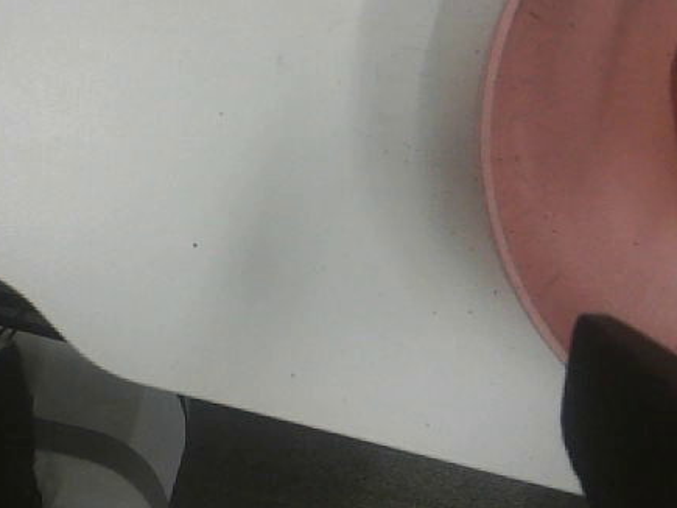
[request] If you want to line up with the pink plate at (606,228), is it a left or a right move? Answer in a sentence.
[reply] The answer is right.
[request] Advance the TCP 7 inches along its approach direction: would it remain short of the pink plate at (606,228)? Write 1 for yes and 0 for no.
[reply] 0
